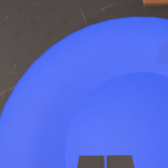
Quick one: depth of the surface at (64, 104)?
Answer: around 18.1 cm
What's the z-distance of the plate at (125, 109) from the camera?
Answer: around 17.8 cm
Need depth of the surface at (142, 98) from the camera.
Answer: around 18.1 cm
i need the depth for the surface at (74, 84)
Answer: around 18.6 cm
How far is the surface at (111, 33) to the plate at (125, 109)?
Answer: around 8.2 cm
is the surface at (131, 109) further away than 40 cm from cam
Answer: no
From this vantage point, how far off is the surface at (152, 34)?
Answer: around 19.2 cm
